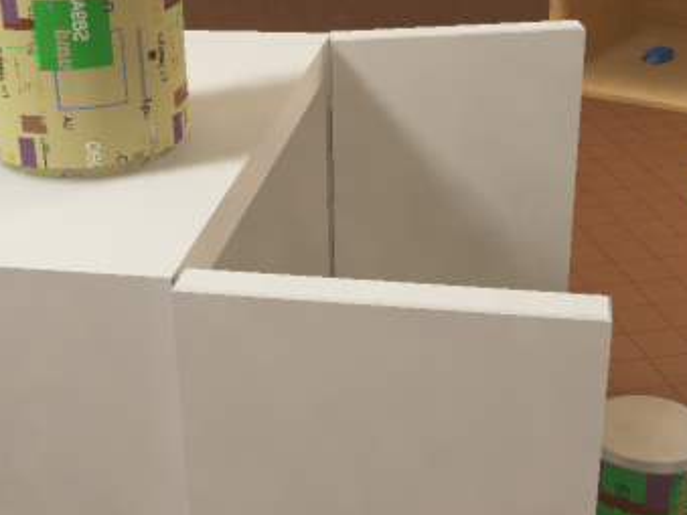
Guess how far the spot at (x=359, y=422) is from the lens. Answer: About 36 cm.
Guess how far the can near (x=651, y=509) is from the lens. Answer: About 66 cm.
Guess how far the spot at (x=213, y=90) is from the lens. Answer: About 52 cm.
Guess how far the spot at (x=667, y=432) is from the lens. Answer: About 68 cm.
